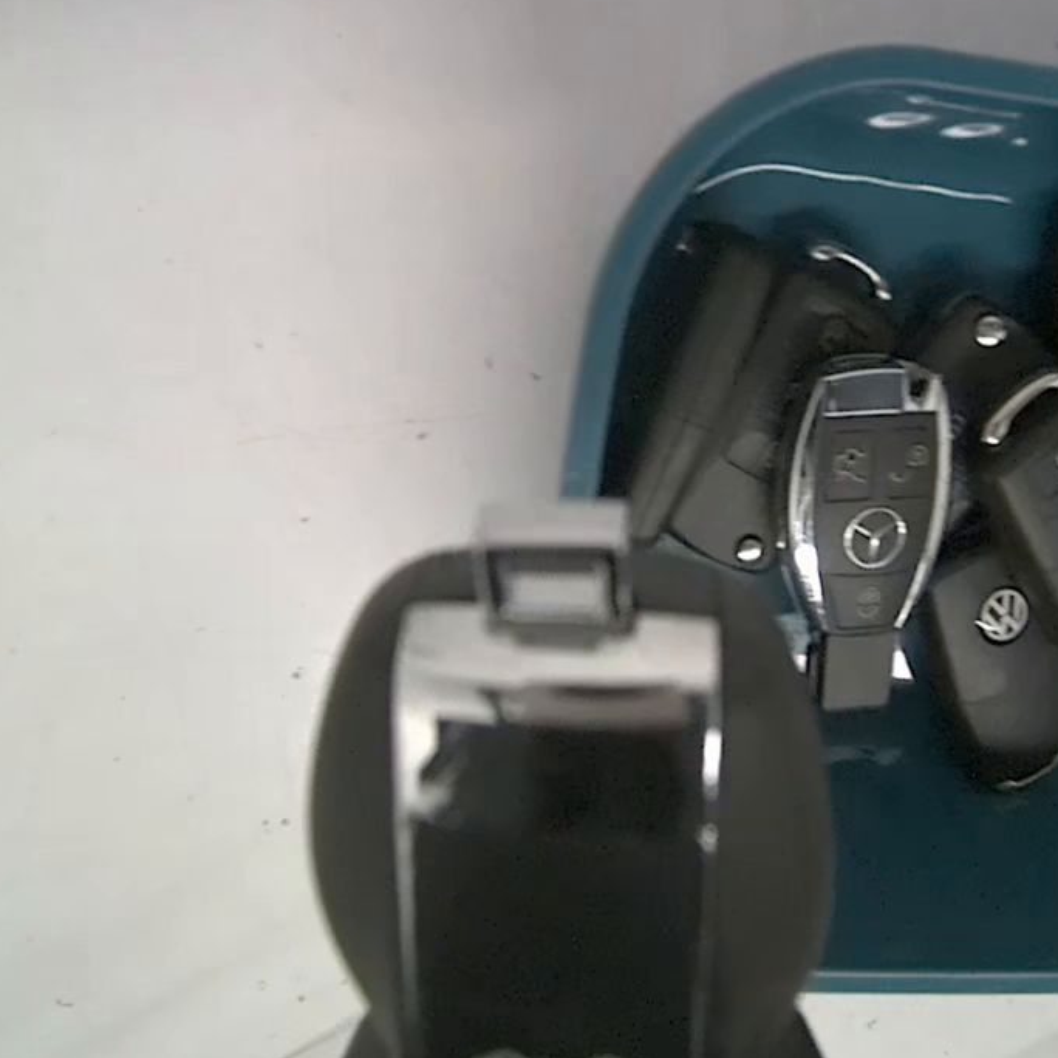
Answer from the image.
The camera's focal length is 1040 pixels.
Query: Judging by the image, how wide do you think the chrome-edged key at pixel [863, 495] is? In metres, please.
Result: roughly 0.034m
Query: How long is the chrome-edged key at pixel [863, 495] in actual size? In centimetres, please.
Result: roughly 7.3cm
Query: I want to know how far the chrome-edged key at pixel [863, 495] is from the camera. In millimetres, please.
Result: roughly 216mm
